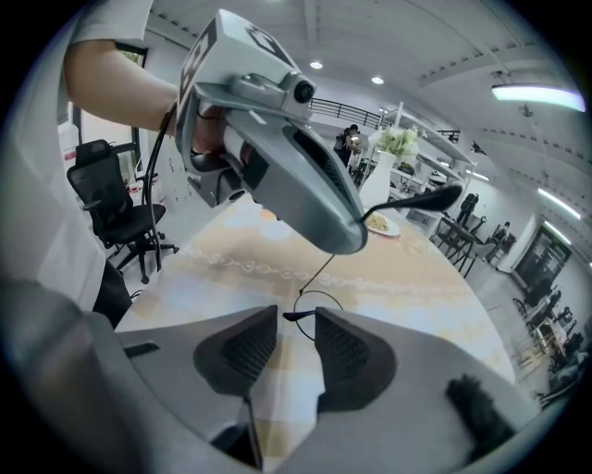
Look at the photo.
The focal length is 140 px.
What's the 3D distance the spot at pixel (395, 185) to the spot at pixel (254, 247) (cm)? Round it. Don't use digits. -> Three hundred fourteen centimetres.
I'd like to know the distance between the spot at pixel (319, 113) and the spot at pixel (236, 231). Answer in cm. Round it. Don't use digits. -> Six hundred one centimetres.
Camera distance of the spot at pixel (236, 231) (cm)? Round it. Don't use digits. -> Twenty-three centimetres.
Guess how far the spot at pixel (186, 184) is from the lens. Answer in cm. Round it. Don't use digits. -> One hundred sixty-seven centimetres.
Of the spot at pixel (293, 301) and the spot at pixel (395, 185), which lies nearer to the camera? -> The spot at pixel (293, 301).
which of the spot at pixel (186, 206) and the spot at pixel (319, 113) does the camera see from farther away -> The spot at pixel (319, 113).
Distance, the spot at pixel (186, 184) to the spot at pixel (293, 301) (cm)? Round it. Don't use digits. -> Two hundred forty-four centimetres.
Can you tell how far the spot at pixel (254, 247) is from the camera (cm)? Round it. Don't use digits. -> Twenty-one centimetres.
